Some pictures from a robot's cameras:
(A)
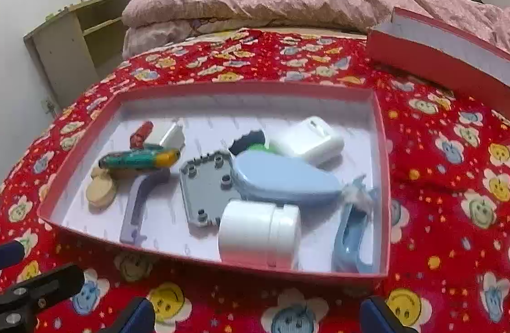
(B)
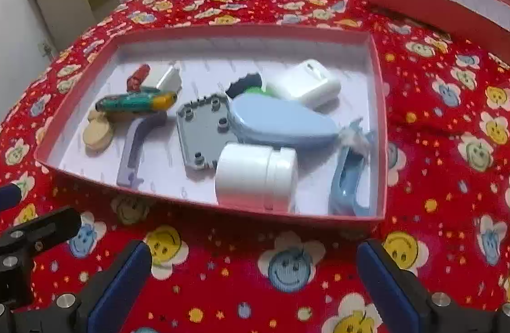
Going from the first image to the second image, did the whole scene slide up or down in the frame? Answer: up
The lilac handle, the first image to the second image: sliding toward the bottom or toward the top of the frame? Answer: toward the top
